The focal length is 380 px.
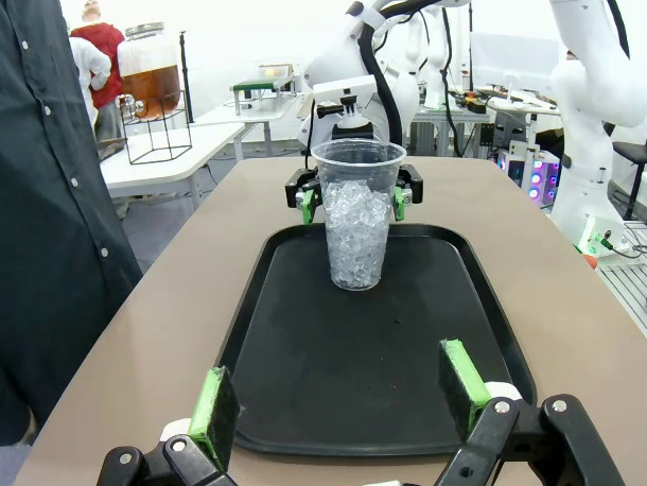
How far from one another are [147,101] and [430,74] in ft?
5.967

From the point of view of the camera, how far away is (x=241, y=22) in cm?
300.4

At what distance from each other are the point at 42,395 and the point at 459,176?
0.785 m

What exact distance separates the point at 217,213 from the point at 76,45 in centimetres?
229.2

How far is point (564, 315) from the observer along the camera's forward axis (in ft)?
1.170

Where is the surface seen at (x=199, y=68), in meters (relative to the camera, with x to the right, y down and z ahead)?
(-1.149, -1.626, 3.209)

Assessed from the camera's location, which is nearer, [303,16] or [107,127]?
[107,127]

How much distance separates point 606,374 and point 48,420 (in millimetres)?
517

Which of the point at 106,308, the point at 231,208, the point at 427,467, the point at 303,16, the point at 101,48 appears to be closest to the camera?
the point at 427,467

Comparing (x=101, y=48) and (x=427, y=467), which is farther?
(x=101, y=48)

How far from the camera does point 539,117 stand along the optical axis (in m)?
2.824

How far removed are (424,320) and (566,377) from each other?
0.499 feet

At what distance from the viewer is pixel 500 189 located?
66.3 cm

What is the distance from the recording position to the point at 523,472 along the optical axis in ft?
0.699

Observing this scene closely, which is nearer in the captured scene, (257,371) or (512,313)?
(257,371)

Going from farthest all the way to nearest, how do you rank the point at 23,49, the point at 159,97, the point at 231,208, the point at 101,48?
the point at 101,48 > the point at 159,97 > the point at 231,208 > the point at 23,49

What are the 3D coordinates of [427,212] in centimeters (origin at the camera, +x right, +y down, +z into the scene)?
(16.3, -4.7, 58.5)

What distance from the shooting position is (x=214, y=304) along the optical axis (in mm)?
408

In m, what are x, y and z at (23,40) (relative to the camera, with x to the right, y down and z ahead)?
(-0.332, -0.225, 0.288)

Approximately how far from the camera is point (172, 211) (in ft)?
9.565

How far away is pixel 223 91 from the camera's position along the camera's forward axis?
10.887 ft

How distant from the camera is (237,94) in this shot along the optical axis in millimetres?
2250

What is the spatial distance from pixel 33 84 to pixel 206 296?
1.071ft
